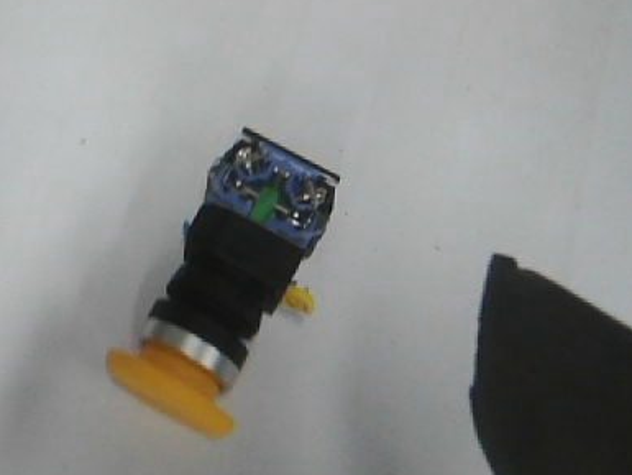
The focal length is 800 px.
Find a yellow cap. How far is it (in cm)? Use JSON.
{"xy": [176, 385], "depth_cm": 20.6}
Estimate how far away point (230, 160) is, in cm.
23.1
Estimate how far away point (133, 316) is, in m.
0.246
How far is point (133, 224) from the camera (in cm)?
25.6
